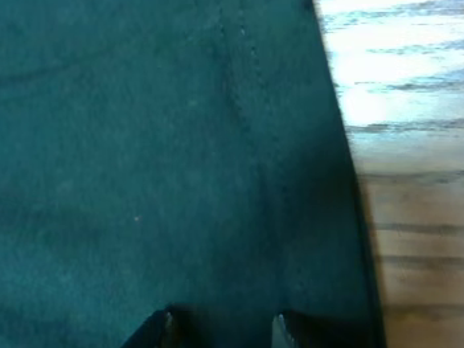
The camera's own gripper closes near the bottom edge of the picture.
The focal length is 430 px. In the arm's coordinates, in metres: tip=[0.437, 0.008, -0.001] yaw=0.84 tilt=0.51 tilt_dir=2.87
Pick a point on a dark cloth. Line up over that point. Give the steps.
Dark cloth: at (78, 170)
Spot straight below the gripper: (229, 325)
Error right in the picture ≈ -0.041 m
Error up in the picture ≈ 0.037 m
Picture right, in the arm's axes = (cos(yaw), sin(yaw)) = (cos(0.84), sin(0.84)) = (0.667, 0.745)
Picture up, in the arm's axes = (-sin(yaw), cos(yaw)) = (-0.745, 0.667)
Move = error right · picture right + error up · picture up = -0.041 · (0.667, 0.745) + 0.037 · (-0.745, 0.667) = (-0.055, -0.006) m
Goal = tip + move = (0.437, 0.008) + (-0.055, -0.006) = (0.382, 0.002) m
Distance to move = √((-0.055)² + (-0.006)²) = 0.055 m
Lined up before the move (within 0.02 m)? 0.055 ≥ 0.02, so no
